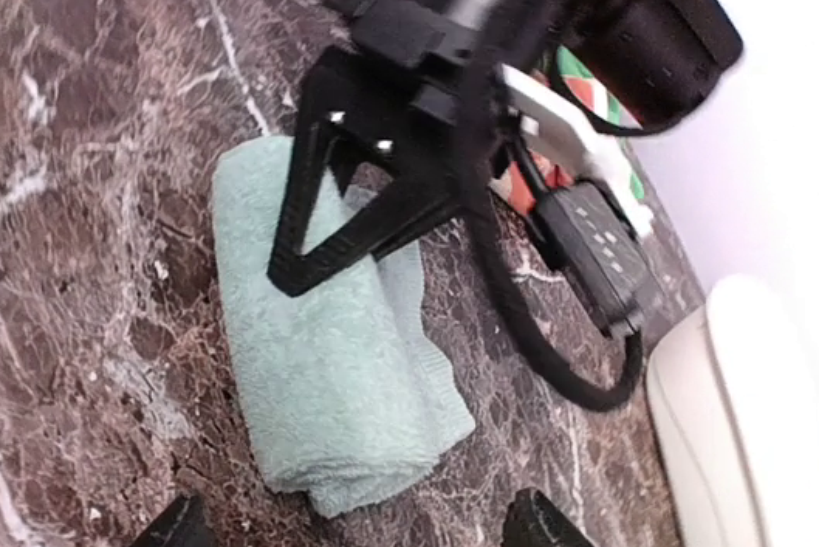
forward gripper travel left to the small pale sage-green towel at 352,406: 5.4 cm
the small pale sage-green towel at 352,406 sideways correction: left: 0.2 cm
